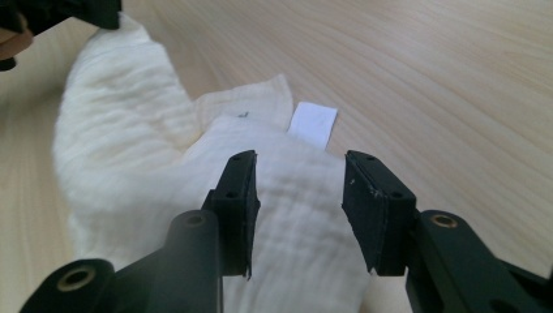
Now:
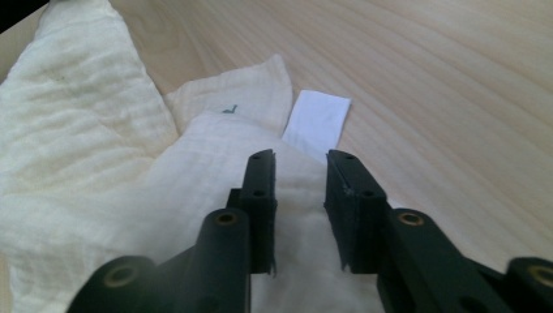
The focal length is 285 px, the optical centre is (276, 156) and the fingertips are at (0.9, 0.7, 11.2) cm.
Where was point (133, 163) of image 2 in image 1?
[168, 152]
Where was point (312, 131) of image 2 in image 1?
[308, 133]
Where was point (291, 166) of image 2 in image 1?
[299, 163]
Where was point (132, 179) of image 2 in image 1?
[168, 164]
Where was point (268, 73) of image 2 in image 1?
[273, 88]
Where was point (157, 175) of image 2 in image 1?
[187, 162]
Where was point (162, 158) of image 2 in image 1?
[191, 149]
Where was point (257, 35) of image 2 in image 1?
[263, 59]
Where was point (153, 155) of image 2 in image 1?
[180, 149]
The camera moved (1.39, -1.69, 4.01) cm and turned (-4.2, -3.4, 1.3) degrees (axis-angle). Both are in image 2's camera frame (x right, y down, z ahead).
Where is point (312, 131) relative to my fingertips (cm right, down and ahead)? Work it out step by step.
In image 1: (308, 133)
Lens distortion: small
Without the rotation = (308, 133) rotated by (4.2, 3.4, -1.3) degrees = (325, 111)
Parallax in y = 111 − 131 = -20 px
Pixels from centre = 111 − 156 = -45 px
Depth = (focal length × move down − pixels from centre × move ahead) ÷ parallax = (285 × (-1.69) − (-45) × 4.01) ÷ (-20) = (-481.65 − (-180.45)) ÷ (-20) = -301.2 ÷ (-20) = 15.1 cm
Right of the camera = (x − centre x) × depth ÷ focal length = (312 − 276) × 15.1 ÷ 285 = 1.9 cm
Down from the camera = (y − centre y) × depth ÷ focal length = (131 − 156) × 15.1 ÷ 285 = -1.3 cm
From the fingertips = (right, down, depth) − fingertips = (1.9, -1.3, 15.1) − (0.9, 0.7, 11.2) = (1.0, -2.0, 3.9) cm
Between the fingers? no
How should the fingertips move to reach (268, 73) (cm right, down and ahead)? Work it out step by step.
In image 1: (273, 88)
Lens distortion: small
Without the rotation = (273, 88) rotated by (4.2, 3.4, -1.3) degrees = (288, 65)
Parallax in x = 288 − 268 = 20 px
Pixels from centre = 288 − 276 = 12 px
Depth = (focal length × move right − pixels from centre × move ahead) ÷ parallax = (285 × 1.39 − 12 × 4.01) ÷ 20 = (396.15 − 48.12) ÷ 20 = 348.03 ÷ 20 = 17.4 cm
Right of the camera = (x − centre x) × depth ÷ focal length = (268 − 276) × 17.4 ÷ 285 = -0.5 cm
Down from the camera = (y − centre y) × depth ÷ focal length = (73 − 156) × 17.4 ÷ 285 = -5.1 cm
From the fingertips = (right, down, depth) − fingertips = (-0.5, -5.1, 17.4) − (0.9, 0.7, 11.2) = (-1.4, -5.8, 6.2) cm
Between the fingers? no
